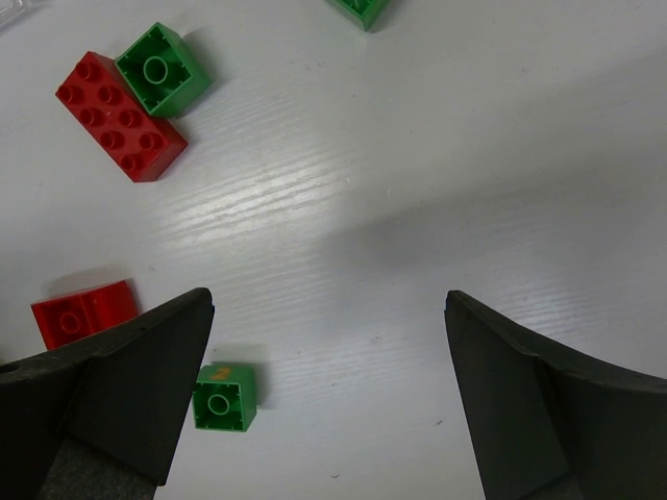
Prompt: Which way does the green brick at 161,70 slide in the picture if it's pulled away from the dark green lego at 367,18, left or right?
Response: left

Prompt: Tap the dark green lego at 367,18 on its side farthest from the green brick at 161,70. Does it scoot right or left as the camera sees it?
Response: left

Prompt: Which is safer from a crop that removes the top part of the photo, the red long lego at 142,143 or the dark green lego at 367,18?
Response: the red long lego

